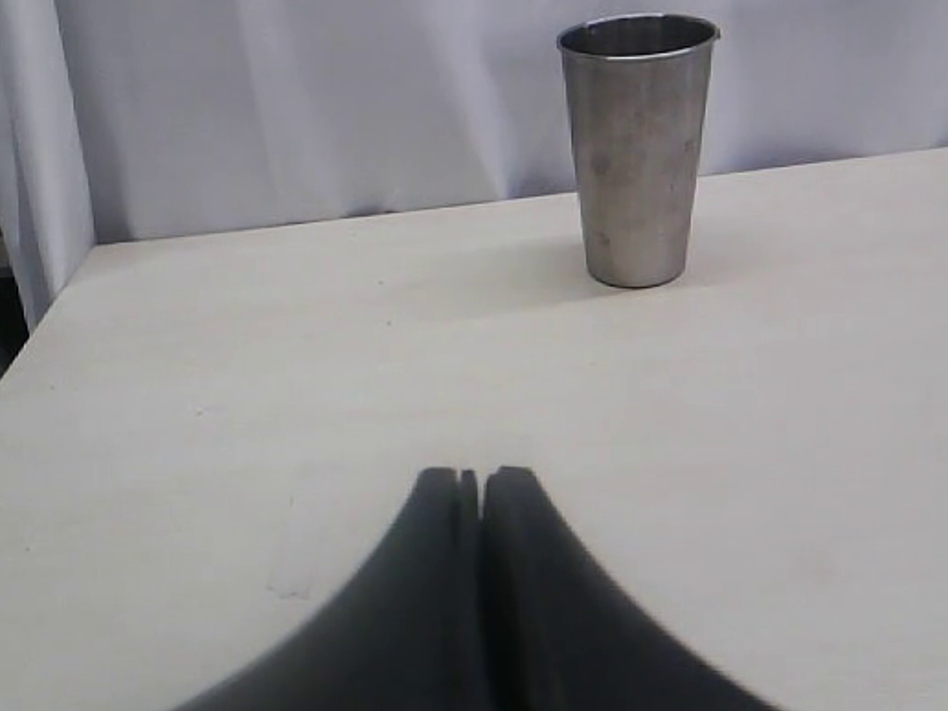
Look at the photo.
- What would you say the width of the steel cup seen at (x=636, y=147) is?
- 7.2 cm
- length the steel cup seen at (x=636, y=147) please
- 15.9 cm
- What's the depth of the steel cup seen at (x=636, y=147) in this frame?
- 49.4 cm
